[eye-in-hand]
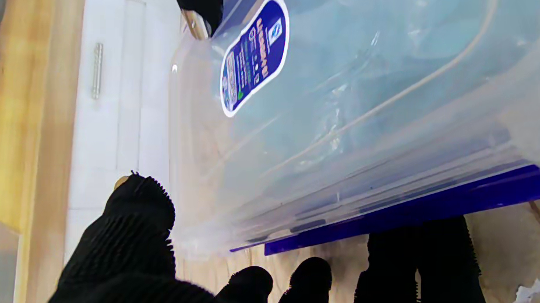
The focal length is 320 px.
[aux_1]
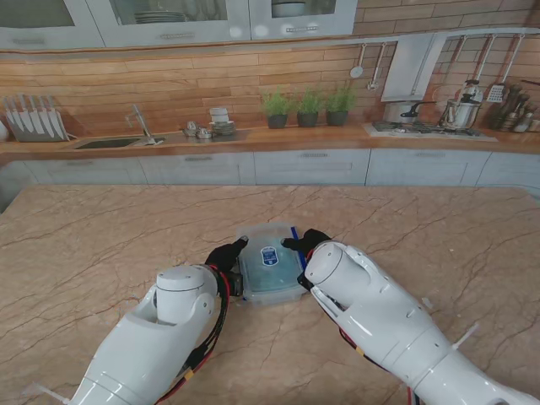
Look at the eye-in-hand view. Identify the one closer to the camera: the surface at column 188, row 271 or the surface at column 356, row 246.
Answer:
The surface at column 356, row 246.
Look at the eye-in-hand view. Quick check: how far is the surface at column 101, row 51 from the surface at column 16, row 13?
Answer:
0.095 m.
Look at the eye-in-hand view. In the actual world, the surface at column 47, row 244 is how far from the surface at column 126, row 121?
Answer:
0.173 m.
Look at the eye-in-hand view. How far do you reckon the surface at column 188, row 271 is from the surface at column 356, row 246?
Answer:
0.246 m.
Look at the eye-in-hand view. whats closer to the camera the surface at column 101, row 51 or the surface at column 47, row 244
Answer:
The surface at column 47, row 244.
